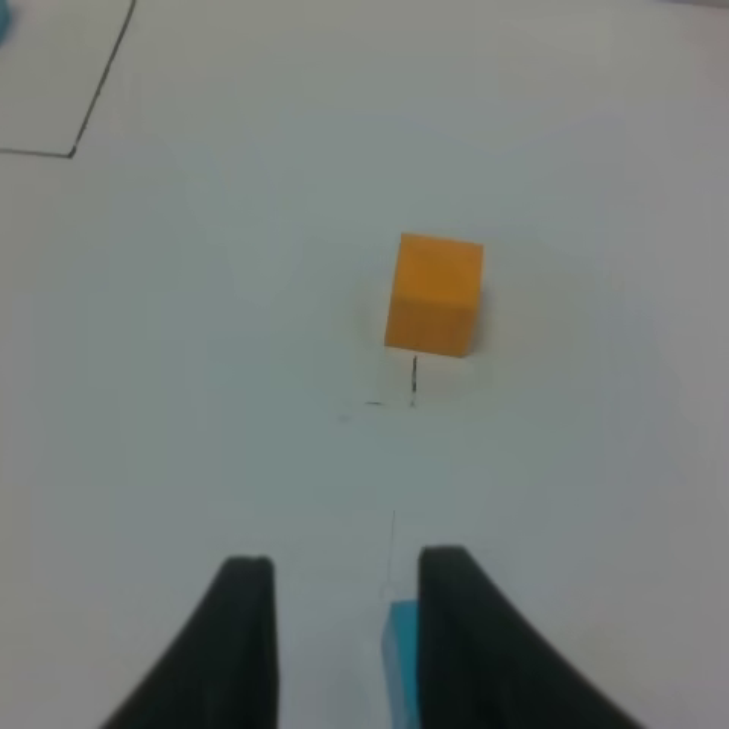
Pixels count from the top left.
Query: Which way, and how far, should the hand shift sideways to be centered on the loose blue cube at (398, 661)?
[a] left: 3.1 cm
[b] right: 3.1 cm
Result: b
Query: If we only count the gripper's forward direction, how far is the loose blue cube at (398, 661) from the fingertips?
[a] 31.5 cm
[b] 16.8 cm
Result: b
